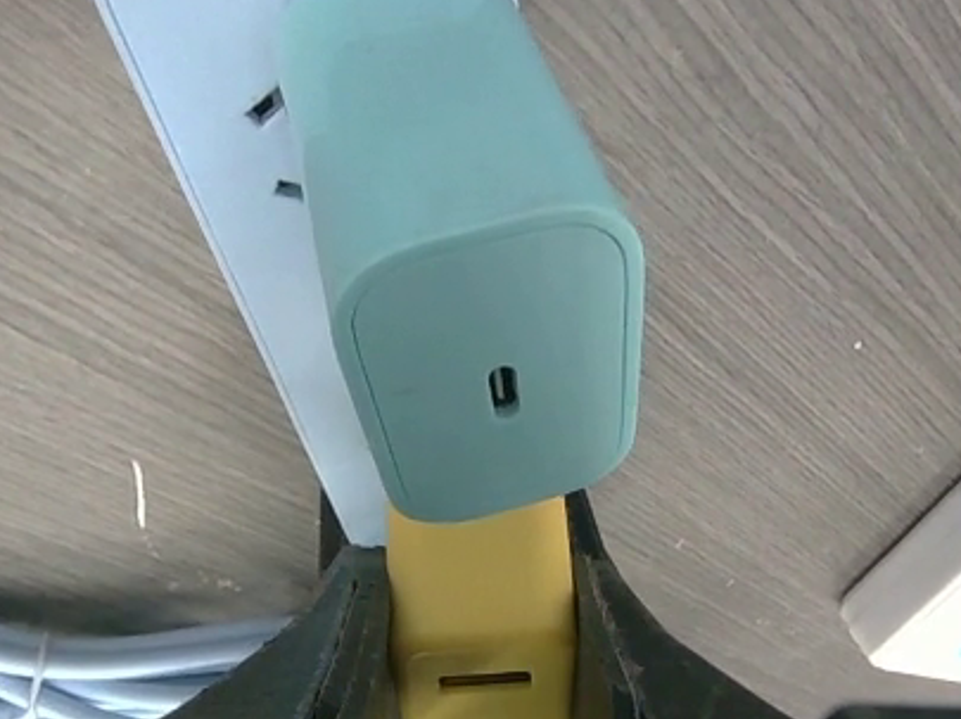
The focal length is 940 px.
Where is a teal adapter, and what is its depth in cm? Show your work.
Location: (473, 238)
Edge pixels: (322, 267), (615, 199)
Size in pixels = √((615 − 322)² + (267 − 199)²) = 301 px
Real size ≈ 2.7 cm
Distance = focal length × real size / size in pixels = 940 × 2.7 / 301 = 8.4 cm
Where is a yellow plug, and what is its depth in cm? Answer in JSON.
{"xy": [485, 601], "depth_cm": 12.4}
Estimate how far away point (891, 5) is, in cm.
20.3
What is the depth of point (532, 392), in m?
0.095
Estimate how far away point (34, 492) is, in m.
0.238
